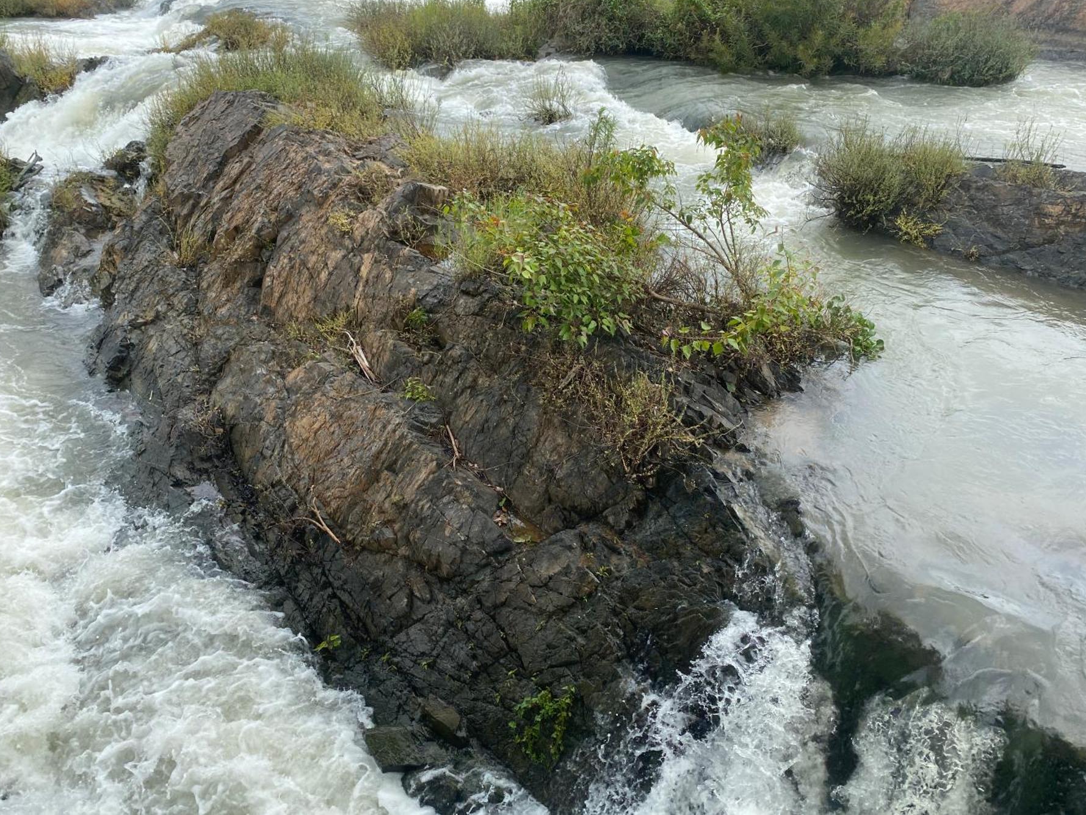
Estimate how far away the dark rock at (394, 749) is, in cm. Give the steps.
Edge pixels: (367, 749), (422, 749)
Real size ≈ 29.7 cm
Size in pixels = 422 - 367 = 55 px
Focal length ≈ 830 px
Distance from the camera = focal length * real size / size in pixels = 830 * 29.7 / 55 = 448.2 cm
